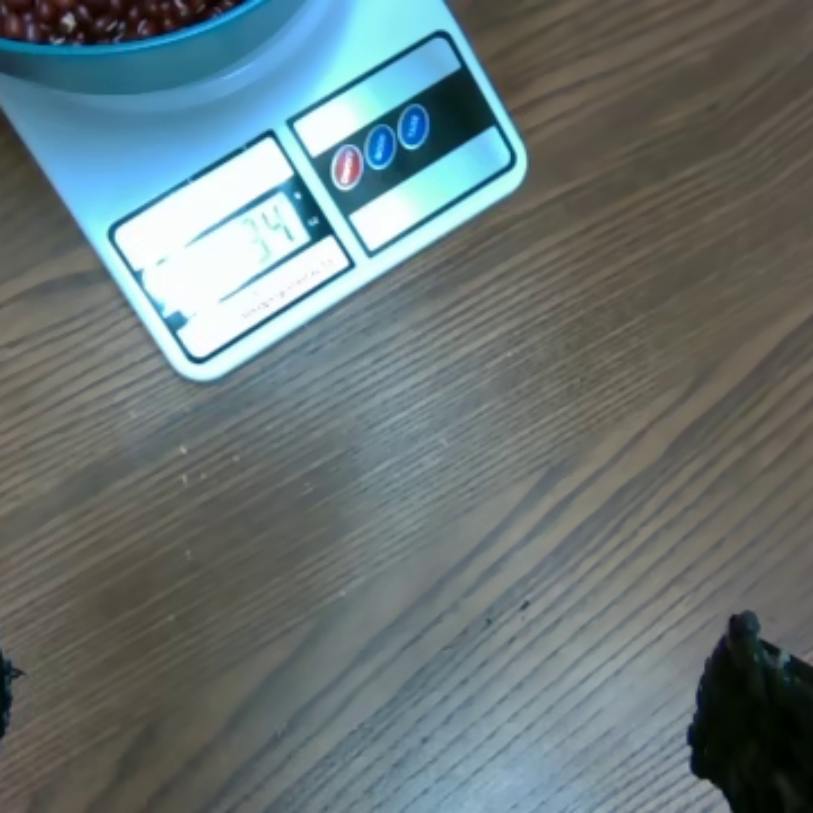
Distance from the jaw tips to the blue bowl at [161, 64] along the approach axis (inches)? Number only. 6.0
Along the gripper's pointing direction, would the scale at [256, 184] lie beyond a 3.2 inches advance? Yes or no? yes
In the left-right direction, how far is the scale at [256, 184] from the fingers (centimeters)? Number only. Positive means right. -3.8
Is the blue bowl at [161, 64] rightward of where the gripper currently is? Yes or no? no
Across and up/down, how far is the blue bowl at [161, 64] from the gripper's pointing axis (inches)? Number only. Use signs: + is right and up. -2.2, 2.7
